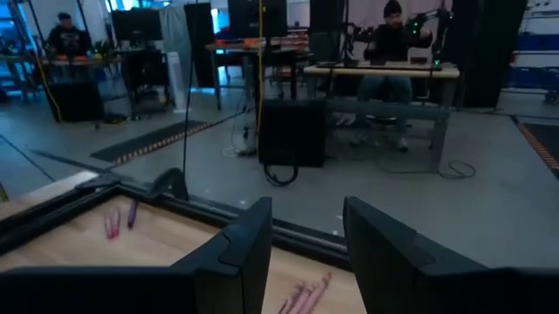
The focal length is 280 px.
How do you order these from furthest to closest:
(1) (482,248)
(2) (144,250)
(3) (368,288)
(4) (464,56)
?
(4) (464,56), (1) (482,248), (2) (144,250), (3) (368,288)

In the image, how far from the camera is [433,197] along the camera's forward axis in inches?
78.87

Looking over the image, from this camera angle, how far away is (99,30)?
4593 millimetres

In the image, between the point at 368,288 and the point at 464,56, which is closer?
the point at 368,288

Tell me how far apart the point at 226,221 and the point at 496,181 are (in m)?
2.45

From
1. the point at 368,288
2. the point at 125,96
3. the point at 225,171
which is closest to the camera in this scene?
the point at 368,288

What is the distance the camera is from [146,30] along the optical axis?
4.06 m

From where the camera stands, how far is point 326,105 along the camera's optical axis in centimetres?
239.6

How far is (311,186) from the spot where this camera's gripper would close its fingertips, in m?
2.09

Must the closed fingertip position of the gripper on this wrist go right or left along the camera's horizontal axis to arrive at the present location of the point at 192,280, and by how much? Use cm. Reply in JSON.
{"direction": "left", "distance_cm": 2.1}

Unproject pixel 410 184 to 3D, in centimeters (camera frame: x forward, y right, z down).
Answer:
(217.7, 99.1, 20.0)

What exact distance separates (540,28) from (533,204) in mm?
3362

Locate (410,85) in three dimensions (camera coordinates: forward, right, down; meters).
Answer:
(2.437, 1.111, -0.625)

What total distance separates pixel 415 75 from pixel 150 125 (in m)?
3.21

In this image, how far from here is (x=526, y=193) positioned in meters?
2.03

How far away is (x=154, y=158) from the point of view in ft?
9.12

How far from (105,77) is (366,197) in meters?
4.41

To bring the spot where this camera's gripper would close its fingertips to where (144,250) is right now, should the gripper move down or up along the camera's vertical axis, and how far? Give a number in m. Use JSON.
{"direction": "down", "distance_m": 0.121}

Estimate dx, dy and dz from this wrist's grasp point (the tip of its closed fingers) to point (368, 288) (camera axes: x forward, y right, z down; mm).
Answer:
(-27, 15, 19)

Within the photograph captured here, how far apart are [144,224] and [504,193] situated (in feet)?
7.91

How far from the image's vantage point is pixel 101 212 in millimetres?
522

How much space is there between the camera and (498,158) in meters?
2.57

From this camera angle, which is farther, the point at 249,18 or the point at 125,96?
the point at 125,96

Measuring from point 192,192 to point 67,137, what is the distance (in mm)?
2324

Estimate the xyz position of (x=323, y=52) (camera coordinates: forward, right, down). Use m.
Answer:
(3.177, 0.468, -1.185)

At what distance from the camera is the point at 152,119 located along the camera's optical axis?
3987mm

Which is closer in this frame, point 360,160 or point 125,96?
point 360,160
